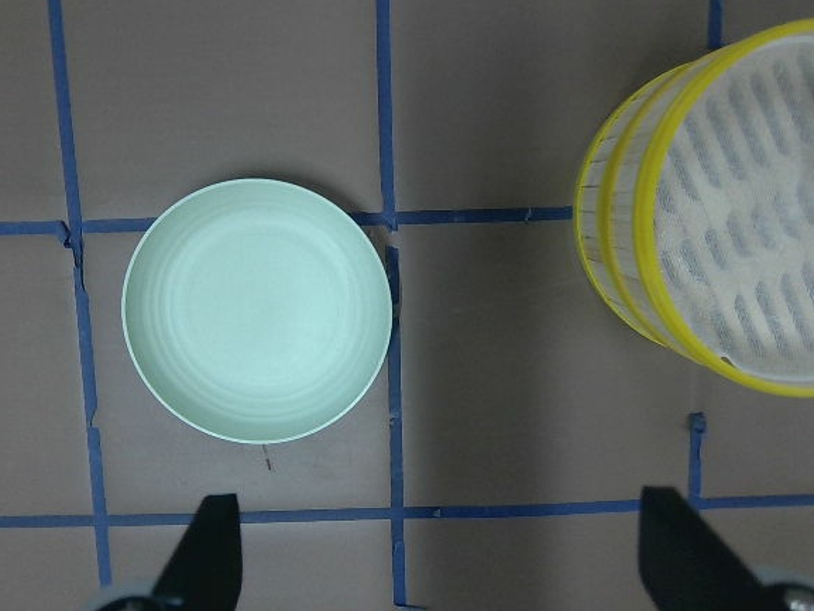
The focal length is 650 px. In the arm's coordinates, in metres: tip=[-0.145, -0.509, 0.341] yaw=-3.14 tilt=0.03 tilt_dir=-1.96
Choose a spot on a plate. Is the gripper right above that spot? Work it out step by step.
Plate: pixel (257, 313)
Spot straight below the gripper: (399, 310)
Gap right in the image ≈ -0.109 m
Gap up in the image ≈ 0.000 m
Image right, in the arm's axes = (cos(yaw), sin(yaw)) = (cos(-3.14), sin(-3.14)) = (-1.000, -0.002)
Image up, in the arm's axes = (-sin(yaw), cos(yaw)) = (0.002, -1.000)
Move = gap right · image right + gap up · image up = -0.109 · (-1.000, -0.002) + 0.000 · (0.002, -1.000) = (0.109, 0.000) m
New position = tip + move = (-0.145, -0.509) + (0.109, 0.000) = (-0.036, -0.509) m
Distance to move = √(0.109² + 0.000²) = 0.109 m
Lined up (within 0.02 m)? 0.109 ≥ 0.02, so no
